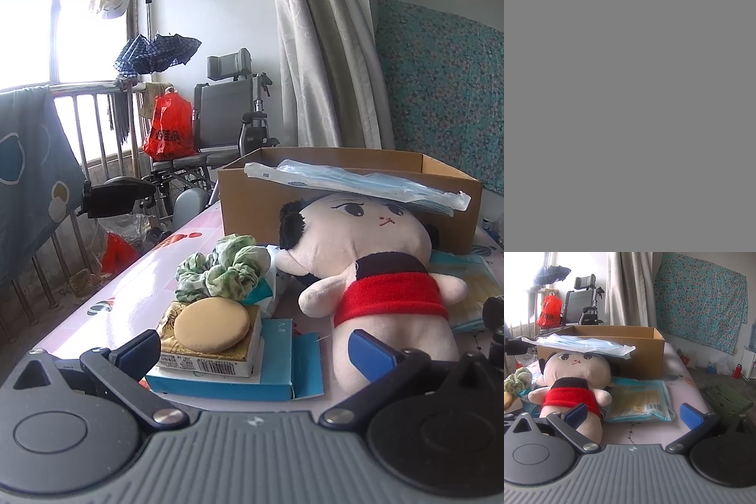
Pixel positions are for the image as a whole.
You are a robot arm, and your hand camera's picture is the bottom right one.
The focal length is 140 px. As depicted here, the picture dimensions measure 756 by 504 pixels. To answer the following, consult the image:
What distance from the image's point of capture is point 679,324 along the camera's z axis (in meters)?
1.63

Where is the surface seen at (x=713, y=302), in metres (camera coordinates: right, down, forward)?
(1.047, -0.935, 1.408)

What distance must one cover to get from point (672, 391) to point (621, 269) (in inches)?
43.15

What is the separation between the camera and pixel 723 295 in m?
1.32

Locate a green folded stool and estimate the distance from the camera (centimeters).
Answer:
(724, 399), 67.0 centimeters

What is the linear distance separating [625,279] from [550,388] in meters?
1.14

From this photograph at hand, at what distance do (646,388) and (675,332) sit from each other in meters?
1.54

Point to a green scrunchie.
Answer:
(515, 381)

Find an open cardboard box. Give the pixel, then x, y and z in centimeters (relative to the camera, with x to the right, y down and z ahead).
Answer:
(647, 356), at (4.8, -5.7, 39.2)

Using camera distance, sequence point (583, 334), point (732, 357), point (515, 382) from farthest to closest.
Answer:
point (732, 357)
point (583, 334)
point (515, 382)

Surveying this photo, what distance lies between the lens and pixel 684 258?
1.22 m

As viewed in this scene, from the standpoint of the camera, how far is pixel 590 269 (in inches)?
58.53

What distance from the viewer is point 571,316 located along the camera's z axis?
1.52 m

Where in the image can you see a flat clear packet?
[640,399]

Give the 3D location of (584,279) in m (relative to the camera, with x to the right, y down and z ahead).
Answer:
(-0.581, -1.231, 1.437)

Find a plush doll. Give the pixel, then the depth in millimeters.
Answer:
[576, 384], 243 millimeters

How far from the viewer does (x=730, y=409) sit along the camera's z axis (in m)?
0.59

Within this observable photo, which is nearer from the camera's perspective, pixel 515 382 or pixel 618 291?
pixel 515 382

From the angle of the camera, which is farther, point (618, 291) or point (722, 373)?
point (722, 373)

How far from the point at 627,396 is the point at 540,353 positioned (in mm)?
304

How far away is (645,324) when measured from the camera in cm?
113.8

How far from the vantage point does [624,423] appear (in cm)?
27.2
